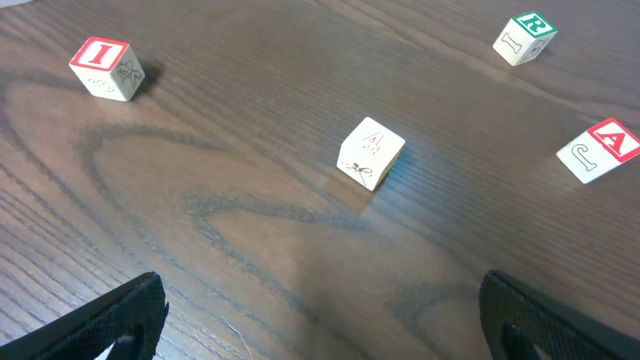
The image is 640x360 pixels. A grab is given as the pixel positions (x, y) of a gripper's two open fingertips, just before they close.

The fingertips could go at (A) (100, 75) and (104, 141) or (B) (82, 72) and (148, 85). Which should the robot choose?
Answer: B

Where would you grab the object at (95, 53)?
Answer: [[97, 110], [141, 53]]

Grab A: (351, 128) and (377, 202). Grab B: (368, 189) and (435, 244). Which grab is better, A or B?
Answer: A

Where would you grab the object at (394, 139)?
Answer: [[335, 140], [399, 184]]

